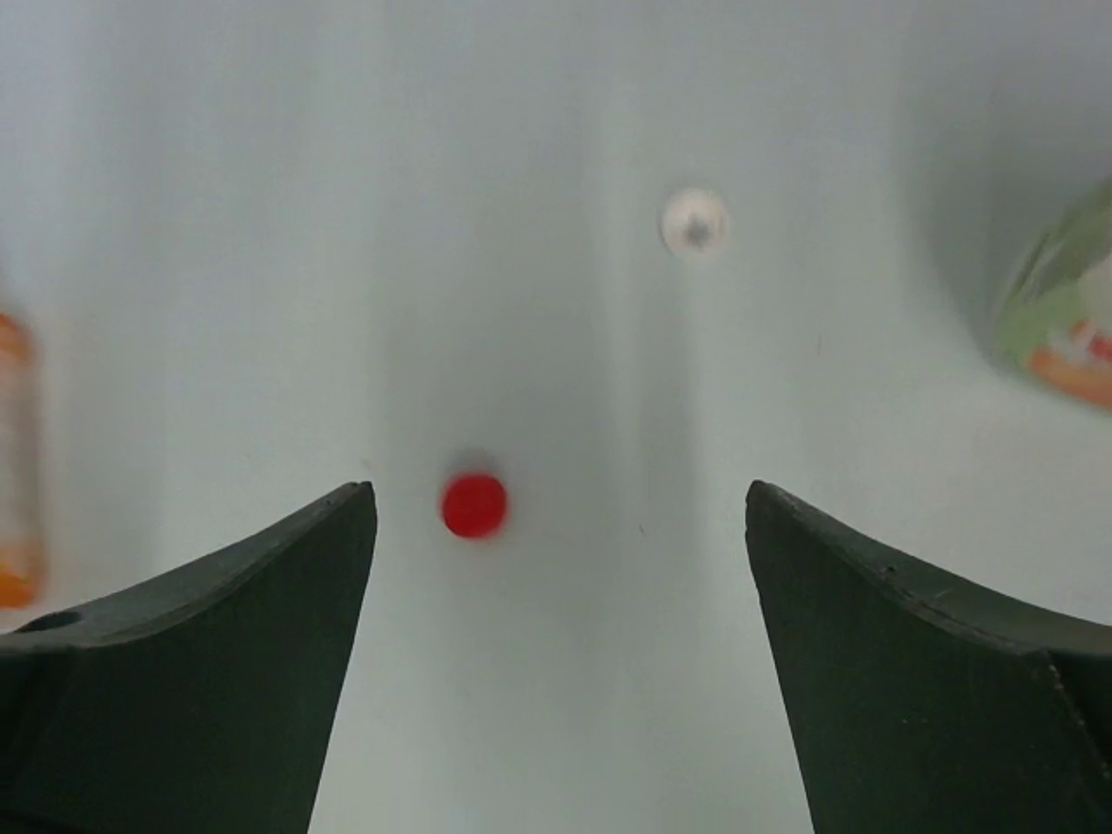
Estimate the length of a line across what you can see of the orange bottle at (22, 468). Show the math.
True size ≈ 16.4 cm
Edges: (22, 327), (22, 607)
Size in the image = 607 - 327 = 280 px
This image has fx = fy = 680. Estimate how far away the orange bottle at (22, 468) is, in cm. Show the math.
Distance from the camera = focal length × true size / size in the image = 680 × 16.4 / 280 = 39.8 cm
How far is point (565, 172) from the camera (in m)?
0.346
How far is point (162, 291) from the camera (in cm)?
39.6
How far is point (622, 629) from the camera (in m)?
0.314
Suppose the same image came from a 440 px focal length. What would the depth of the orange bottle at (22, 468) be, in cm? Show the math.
Distance from the camera = focal length × true size / size in the image = 440 × 16.4 / 280 = 25.8 cm
